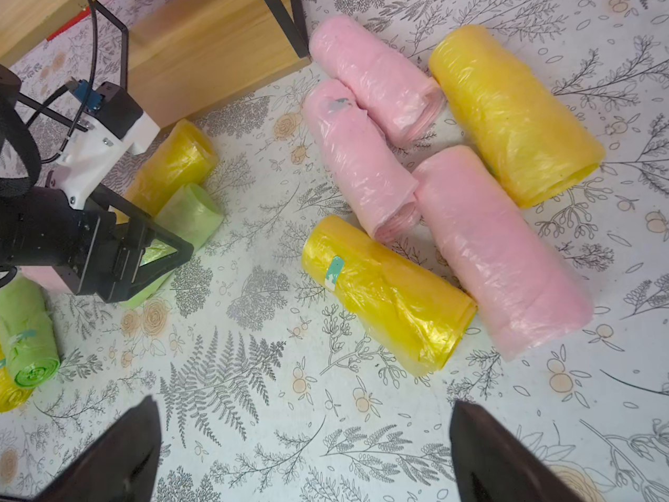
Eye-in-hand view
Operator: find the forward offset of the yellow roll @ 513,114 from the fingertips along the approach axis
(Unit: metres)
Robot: 0.195
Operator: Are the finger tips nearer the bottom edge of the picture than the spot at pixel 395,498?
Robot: no
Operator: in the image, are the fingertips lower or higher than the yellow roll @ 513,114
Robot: lower
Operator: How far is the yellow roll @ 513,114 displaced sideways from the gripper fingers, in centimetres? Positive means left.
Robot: -14.8
